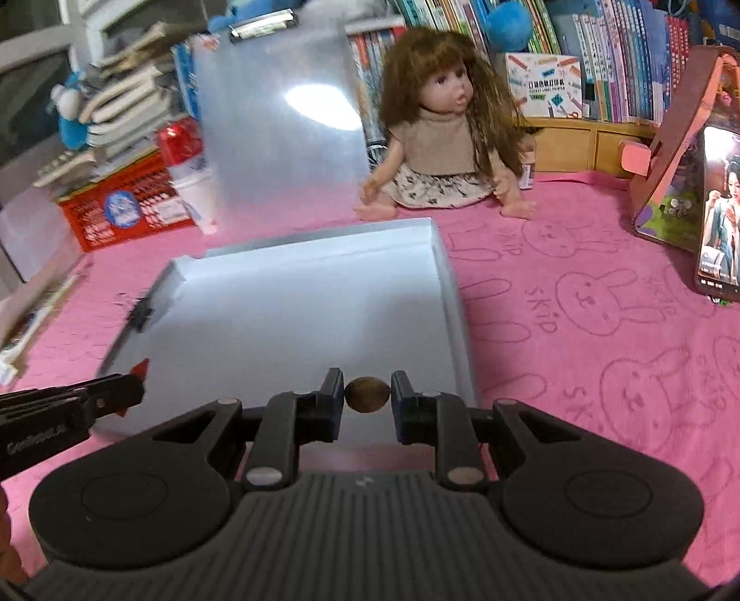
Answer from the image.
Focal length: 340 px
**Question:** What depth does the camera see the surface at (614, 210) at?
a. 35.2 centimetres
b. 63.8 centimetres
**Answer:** a. 35.2 centimetres

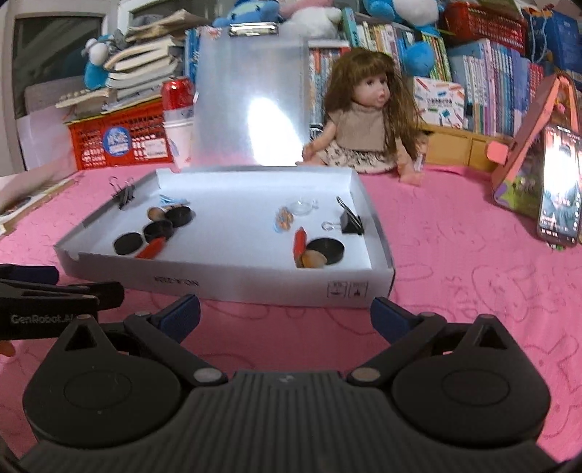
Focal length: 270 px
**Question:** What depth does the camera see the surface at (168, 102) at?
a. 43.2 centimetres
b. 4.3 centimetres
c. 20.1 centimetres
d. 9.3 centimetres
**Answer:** a. 43.2 centimetres

